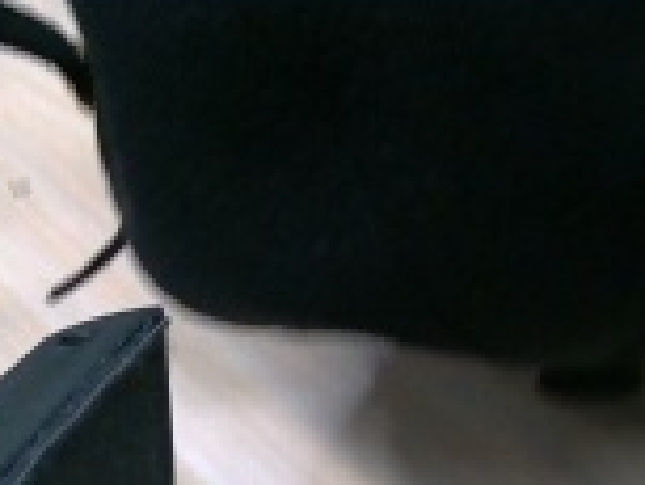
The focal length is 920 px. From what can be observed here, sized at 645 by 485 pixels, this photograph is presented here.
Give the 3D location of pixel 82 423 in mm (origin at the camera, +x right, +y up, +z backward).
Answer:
(-16, -13, -65)

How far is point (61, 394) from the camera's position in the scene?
6.6 centimetres

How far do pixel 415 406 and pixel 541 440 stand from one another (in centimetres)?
3.7

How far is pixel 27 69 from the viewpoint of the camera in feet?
1.786

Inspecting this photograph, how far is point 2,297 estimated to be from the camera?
340 mm

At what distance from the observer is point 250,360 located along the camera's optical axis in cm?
28.0

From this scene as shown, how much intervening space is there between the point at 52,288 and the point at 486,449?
0.178 meters

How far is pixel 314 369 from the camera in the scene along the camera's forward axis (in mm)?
269

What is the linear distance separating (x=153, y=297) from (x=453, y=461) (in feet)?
0.440

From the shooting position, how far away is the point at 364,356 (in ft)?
0.883

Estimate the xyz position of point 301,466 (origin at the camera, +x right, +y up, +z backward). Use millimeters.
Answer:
(-5, -58, -238)

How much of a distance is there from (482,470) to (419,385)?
37 millimetres

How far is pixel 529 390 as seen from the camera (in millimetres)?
243

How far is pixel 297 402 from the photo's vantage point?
25.9 cm

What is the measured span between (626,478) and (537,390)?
3.8 cm

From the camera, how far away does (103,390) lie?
6.8cm

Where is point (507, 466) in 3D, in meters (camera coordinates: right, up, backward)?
(0.046, -0.056, -0.222)
